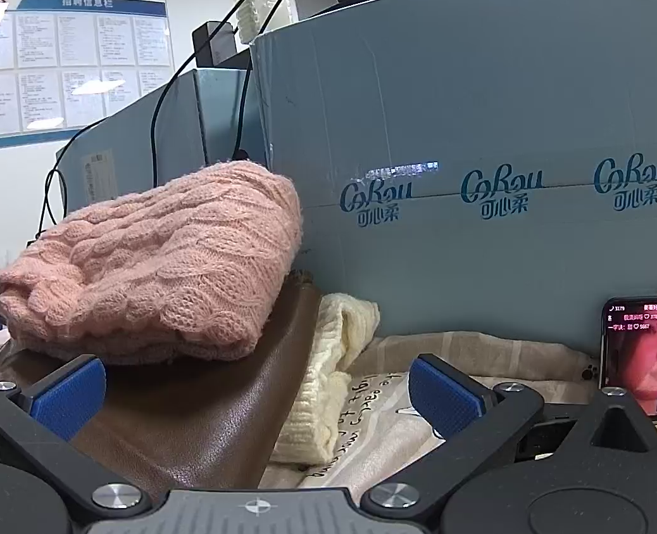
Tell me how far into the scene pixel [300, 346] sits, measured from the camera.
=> 25.3 centimeters
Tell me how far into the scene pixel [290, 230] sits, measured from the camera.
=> 28.0 centimeters
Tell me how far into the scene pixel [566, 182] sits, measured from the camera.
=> 25.7 centimeters
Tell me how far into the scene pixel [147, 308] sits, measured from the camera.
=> 21.9 centimeters
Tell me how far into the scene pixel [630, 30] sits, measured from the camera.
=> 21.5 centimeters
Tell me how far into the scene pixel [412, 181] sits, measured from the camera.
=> 30.4 centimeters
